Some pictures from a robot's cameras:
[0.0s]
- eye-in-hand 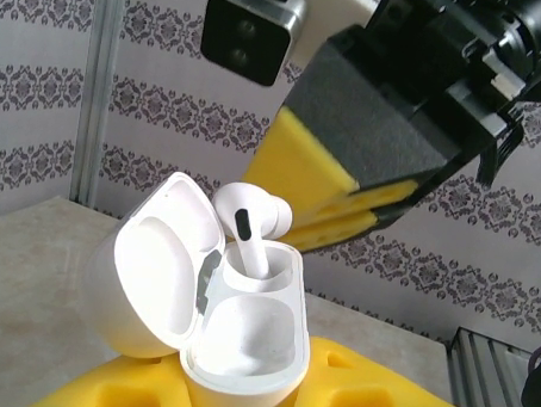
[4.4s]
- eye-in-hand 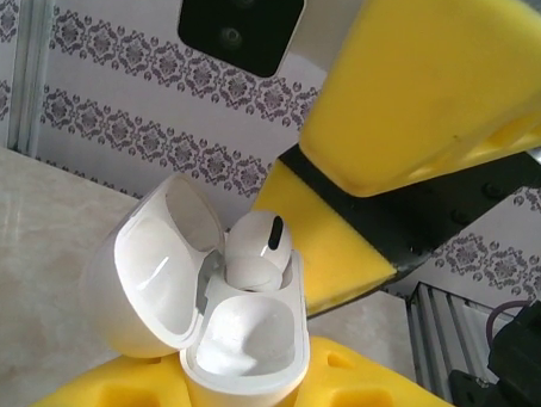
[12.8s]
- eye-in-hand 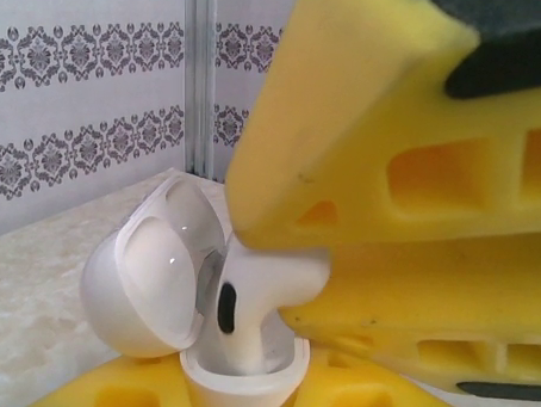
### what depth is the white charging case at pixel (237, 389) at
About 6.8cm.

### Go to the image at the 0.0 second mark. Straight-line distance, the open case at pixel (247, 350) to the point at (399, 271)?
About 74.0cm.

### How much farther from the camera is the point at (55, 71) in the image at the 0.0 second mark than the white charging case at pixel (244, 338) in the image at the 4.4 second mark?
67.1cm.

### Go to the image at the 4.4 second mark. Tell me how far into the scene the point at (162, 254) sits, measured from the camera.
About 8.3cm.

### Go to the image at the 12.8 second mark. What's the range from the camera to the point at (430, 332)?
About 7.3cm.

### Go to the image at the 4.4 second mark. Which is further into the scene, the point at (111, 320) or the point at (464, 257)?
The point at (464, 257).

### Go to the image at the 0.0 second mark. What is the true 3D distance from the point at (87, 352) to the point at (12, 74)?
About 44.2cm.

